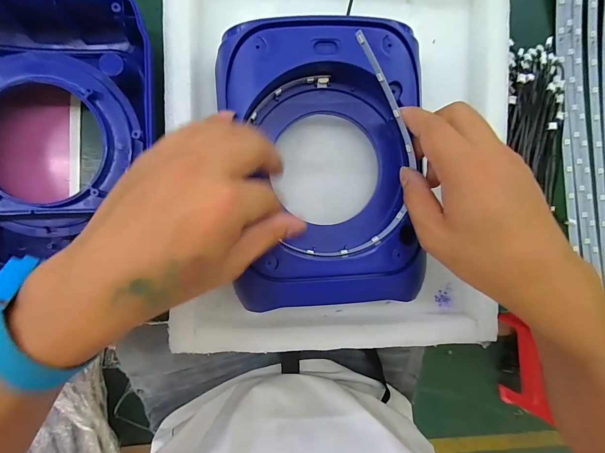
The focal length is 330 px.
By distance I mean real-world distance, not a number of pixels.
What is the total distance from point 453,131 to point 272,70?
0.138 meters

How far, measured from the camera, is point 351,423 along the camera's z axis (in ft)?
1.140

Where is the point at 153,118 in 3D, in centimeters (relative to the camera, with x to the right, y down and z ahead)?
(-12.0, -8.6, 27.0)

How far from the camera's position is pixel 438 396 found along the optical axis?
1154 mm

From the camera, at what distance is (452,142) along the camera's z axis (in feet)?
0.668

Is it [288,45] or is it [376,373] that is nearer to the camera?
[288,45]

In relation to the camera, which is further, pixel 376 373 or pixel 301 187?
pixel 376 373

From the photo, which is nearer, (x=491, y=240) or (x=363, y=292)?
(x=491, y=240)

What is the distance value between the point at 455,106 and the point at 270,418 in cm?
34.1

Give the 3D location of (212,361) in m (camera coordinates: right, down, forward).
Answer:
(-0.120, 0.182, 0.440)

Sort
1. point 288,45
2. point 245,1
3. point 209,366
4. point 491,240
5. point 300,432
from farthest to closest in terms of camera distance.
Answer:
1. point 209,366
2. point 300,432
3. point 245,1
4. point 288,45
5. point 491,240

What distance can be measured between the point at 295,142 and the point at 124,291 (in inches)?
7.72

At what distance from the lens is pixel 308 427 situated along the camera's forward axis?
0.345 meters

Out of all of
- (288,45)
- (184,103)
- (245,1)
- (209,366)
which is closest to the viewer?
(288,45)

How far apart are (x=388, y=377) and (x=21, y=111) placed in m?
0.514

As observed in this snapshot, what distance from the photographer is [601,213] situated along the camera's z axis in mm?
344

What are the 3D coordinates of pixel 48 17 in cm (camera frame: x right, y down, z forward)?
(-20.9, -17.1, 28.1)

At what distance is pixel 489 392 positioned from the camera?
102.4 cm

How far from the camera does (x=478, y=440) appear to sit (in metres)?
1.067

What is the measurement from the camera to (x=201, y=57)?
299 millimetres

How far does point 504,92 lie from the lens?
0.291 meters

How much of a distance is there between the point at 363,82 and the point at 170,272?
213 millimetres

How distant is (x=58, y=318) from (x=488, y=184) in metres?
0.237
